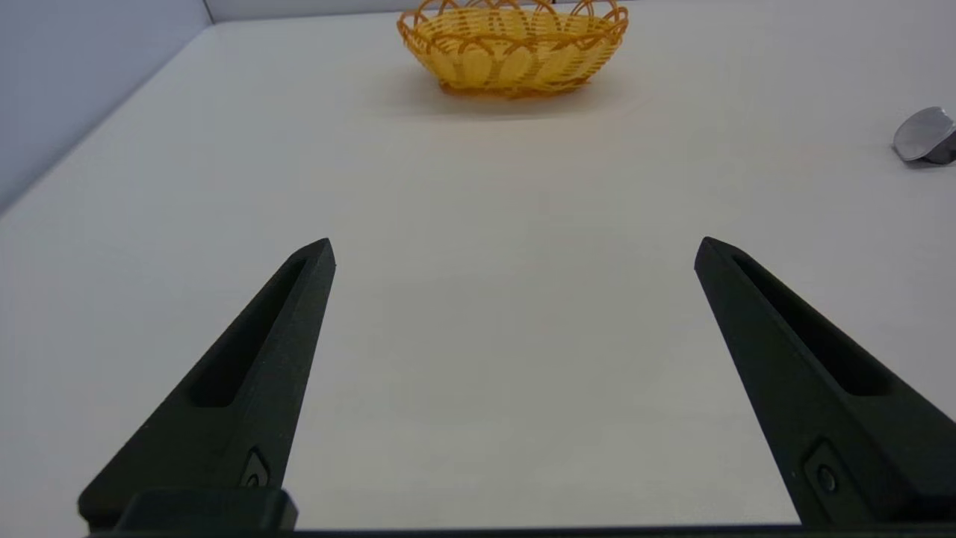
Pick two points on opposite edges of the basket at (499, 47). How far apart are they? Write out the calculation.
True size ≈ 16.1 cm
Edge pixels: (408, 48), (617, 48)
Size in the image = 617 - 408 = 209 px
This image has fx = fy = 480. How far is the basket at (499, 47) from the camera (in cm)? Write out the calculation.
Distance = focal length × true size / size in the image = 480 × 16.1 / 209 = 37.0 cm
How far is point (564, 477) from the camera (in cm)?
17.9
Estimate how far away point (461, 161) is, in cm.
33.5
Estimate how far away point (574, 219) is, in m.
0.285
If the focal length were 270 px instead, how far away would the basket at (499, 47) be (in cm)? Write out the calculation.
Distance = focal length × true size / size in the image = 270 × 16.1 / 209 = 20.8 cm
